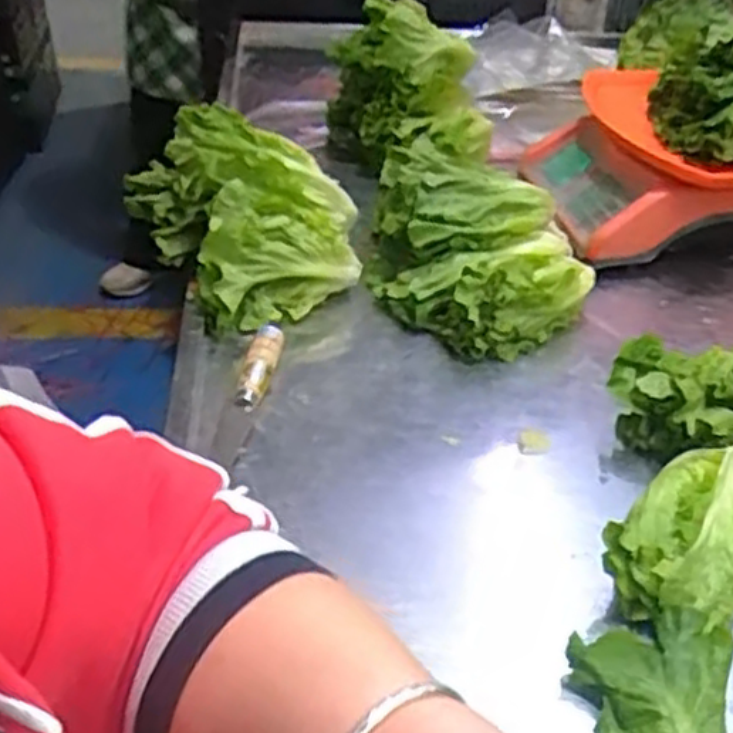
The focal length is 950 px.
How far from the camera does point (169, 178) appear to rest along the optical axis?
3.146 feet

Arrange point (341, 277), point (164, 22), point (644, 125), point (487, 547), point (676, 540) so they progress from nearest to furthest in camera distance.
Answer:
point (676, 540)
point (487, 547)
point (341, 277)
point (644, 125)
point (164, 22)

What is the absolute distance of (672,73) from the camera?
3.240 feet

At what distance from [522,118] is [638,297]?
0.449m

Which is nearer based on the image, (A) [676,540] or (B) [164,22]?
(A) [676,540]

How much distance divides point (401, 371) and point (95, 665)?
0.546 meters

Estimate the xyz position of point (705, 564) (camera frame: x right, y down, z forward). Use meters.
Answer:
(0.220, 0.129, 0.599)

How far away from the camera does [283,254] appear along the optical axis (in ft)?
2.868

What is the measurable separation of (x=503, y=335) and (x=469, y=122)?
1.300 ft

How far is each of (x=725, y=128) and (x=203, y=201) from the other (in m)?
0.496

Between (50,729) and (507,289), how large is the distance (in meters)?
0.635

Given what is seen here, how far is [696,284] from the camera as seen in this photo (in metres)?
0.977

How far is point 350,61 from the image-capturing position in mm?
1140

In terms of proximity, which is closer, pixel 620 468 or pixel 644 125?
pixel 620 468

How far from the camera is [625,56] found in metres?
1.472

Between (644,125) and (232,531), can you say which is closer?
(232,531)

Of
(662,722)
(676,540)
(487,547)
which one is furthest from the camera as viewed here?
(487,547)

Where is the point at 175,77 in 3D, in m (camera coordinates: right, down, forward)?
(-0.418, -0.637, 2.137)

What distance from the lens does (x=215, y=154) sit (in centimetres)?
92.8

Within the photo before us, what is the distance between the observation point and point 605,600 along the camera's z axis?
63.0 centimetres

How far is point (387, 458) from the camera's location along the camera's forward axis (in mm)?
744

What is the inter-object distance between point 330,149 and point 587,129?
350 mm

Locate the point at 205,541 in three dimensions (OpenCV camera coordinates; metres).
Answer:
(-0.056, 0.062, 0.338)
